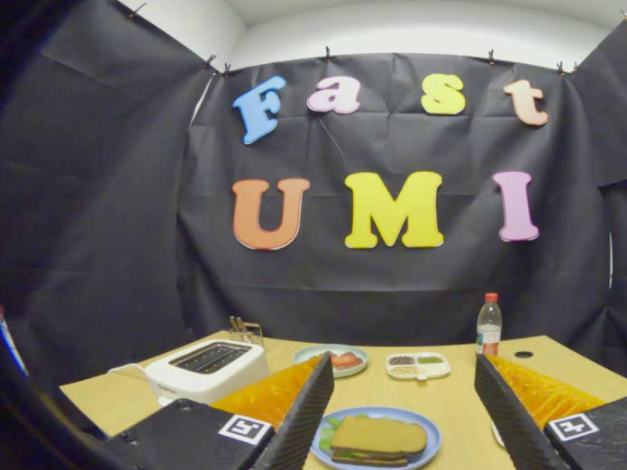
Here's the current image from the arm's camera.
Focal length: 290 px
Need depth of the red cap seen at (491, 297) from the camera. Report lengths in centimeters. -> 56.5
Need depth of the point at (465, 123) from the camera. Report lengths in centimeters. -> 92.7
Need depth of the brown bread slice seen at (377, 438) from the camera. Report lengths in centimeters. -> 32.0
Need depth of the white toaster seen at (207, 370) from the camera. Report lengths in centimeters. -> 34.5
Need depth of the point at (573, 402) from the camera. Report lengths in centimeters. -> 5.4
Need depth of the point at (535, 141) from the camera. Report lengths in centimeters. -> 81.3
What distance is the point at (346, 206) from the camera at? Report lengths in centimeters. -> 102.3
From the camera, how far is the point at (479, 82)? Report lengths in centimeters. -> 91.1
